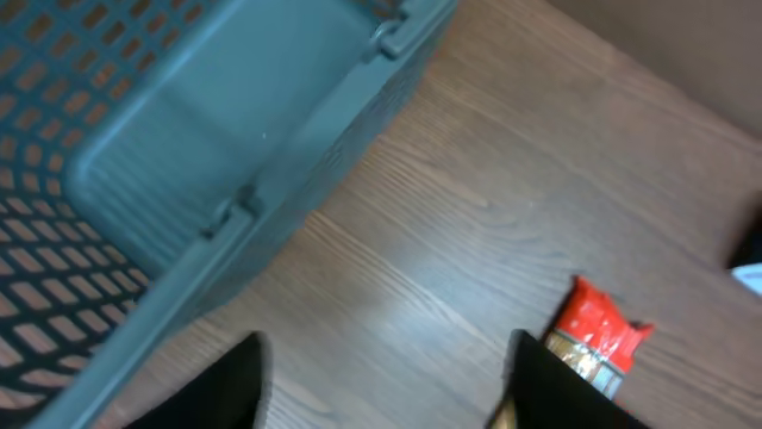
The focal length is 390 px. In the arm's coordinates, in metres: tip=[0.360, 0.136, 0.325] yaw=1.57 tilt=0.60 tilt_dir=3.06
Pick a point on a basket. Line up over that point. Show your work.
Basket: pixel (197, 111)
Going straight down, the gripper lands at: (363, 289)
Offset right in the picture ≈ -0.184 m
Offset up in the picture ≈ 0.189 m
Picture right, in the arm's axes = (cos(yaw), sin(yaw)) = (cos(1.57), sin(1.57)) = (0.001, 1.000)
Picture up, in the arm's axes = (-sin(yaw), cos(yaw)) = (-1.000, 0.001)
Move = offset right * picture right + offset up * picture up = -0.184 * (0.001, 1.000) + 0.189 * (-1.000, 0.001) = (-0.189, -0.184) m
Target = tip + move = (0.360, 0.136) + (-0.189, -0.184) = (0.171, -0.048) m
Length of the move = sqrt((-0.189)^2 + (-0.184)^2) = 0.264 m
Lined up already (within 0.02 m)? 0.264 >= 0.02, so no
